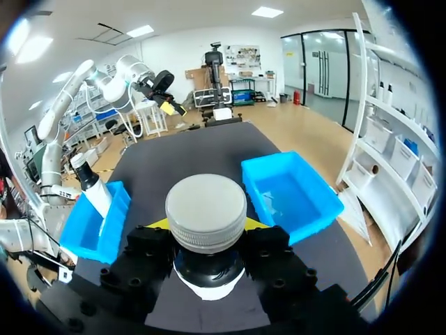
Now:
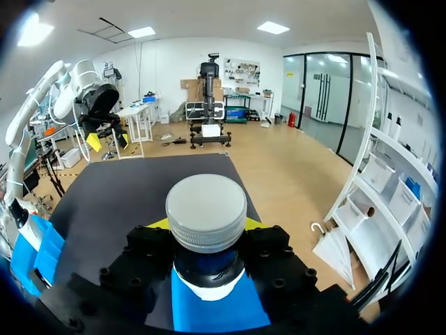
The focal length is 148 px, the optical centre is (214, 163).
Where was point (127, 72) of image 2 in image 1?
hidden
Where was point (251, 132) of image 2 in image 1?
[260, 113]
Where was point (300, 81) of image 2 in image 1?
[300, 59]
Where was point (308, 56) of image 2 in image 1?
[304, 35]
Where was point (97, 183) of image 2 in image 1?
[148, 154]
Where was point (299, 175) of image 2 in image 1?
[309, 146]
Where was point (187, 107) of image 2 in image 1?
[195, 95]
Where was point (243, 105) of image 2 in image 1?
[248, 87]
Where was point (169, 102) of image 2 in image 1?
[176, 93]
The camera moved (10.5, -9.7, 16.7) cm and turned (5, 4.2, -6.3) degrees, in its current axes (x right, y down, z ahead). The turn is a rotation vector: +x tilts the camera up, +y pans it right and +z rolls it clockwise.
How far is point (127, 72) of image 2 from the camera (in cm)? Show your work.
In image 1: hidden, so can't triangulate
Depth by eye ≈ 304.6 cm
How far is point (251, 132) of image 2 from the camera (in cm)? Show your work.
In image 1: (260, 113)
Lens distortion: too large to triangulate
Depth by eye ≈ 315.5 cm
